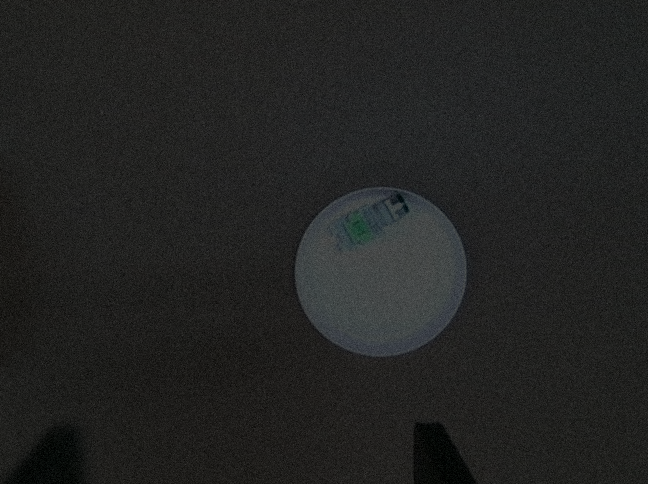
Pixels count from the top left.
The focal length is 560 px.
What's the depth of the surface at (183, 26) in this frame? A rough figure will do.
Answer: 24 inches
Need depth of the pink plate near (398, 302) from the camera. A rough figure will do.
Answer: 25 inches
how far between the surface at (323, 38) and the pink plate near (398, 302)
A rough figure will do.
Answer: 12 inches
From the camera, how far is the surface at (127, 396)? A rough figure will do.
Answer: 25 inches
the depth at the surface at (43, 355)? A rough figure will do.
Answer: 25 inches
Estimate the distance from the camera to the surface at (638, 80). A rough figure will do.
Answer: 24 inches
